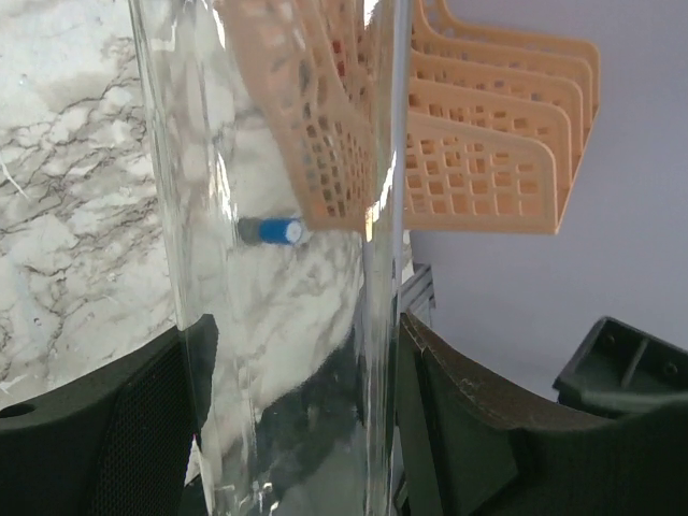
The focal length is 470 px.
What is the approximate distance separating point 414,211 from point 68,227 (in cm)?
30.9

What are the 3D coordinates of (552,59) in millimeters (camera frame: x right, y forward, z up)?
(238, 544, 227)

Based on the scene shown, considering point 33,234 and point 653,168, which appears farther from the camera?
point 653,168

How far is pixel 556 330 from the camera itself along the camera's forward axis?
0.80 meters

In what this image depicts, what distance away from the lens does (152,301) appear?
15.10 inches

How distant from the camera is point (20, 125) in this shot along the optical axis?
0.957ft

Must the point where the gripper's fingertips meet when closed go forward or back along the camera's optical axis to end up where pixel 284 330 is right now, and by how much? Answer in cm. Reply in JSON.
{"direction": "back", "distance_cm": 2.4}

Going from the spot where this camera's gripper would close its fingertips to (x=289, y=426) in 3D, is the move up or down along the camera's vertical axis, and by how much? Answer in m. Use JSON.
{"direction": "down", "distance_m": 0.026}

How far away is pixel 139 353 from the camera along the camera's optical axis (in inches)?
4.10

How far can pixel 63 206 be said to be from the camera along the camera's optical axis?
0.32 metres

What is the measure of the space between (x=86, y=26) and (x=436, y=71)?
0.36 m

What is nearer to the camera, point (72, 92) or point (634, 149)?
point (72, 92)

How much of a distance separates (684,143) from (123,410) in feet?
2.44

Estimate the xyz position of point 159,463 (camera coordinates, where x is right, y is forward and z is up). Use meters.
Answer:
(-0.038, 0.092, -0.042)

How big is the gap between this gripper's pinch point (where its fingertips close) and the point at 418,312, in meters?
0.72

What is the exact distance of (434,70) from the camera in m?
0.53

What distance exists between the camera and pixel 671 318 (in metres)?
0.70

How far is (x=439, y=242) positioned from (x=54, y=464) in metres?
0.82

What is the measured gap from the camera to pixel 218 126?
0.11m

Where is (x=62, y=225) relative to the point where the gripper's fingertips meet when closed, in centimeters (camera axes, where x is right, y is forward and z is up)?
(-18.5, 17.0, 4.4)

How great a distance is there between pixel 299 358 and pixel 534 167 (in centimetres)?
32.8

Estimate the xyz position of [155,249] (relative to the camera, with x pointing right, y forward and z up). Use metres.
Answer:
(-0.159, 0.383, 0.007)

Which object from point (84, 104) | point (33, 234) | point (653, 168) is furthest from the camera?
point (653, 168)

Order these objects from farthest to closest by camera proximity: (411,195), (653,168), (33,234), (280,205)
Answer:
(653,168), (411,195), (33,234), (280,205)

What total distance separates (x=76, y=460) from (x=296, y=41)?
9.7cm

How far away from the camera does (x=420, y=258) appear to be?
2.823 feet

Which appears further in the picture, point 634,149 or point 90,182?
point 634,149
